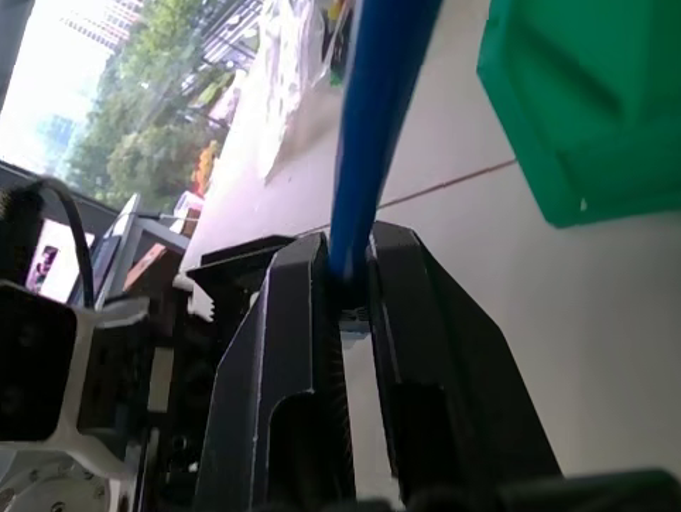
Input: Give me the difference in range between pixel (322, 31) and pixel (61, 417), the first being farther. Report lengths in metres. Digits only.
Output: 0.269
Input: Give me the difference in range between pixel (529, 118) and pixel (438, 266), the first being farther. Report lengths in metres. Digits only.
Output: 0.113
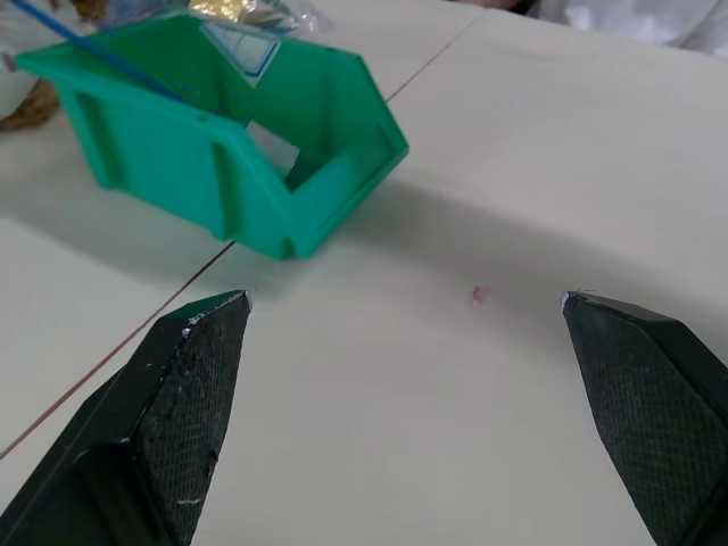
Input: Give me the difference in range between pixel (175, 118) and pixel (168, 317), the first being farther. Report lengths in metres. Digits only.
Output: 0.117
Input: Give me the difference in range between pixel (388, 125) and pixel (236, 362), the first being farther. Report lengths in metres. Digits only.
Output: 0.165
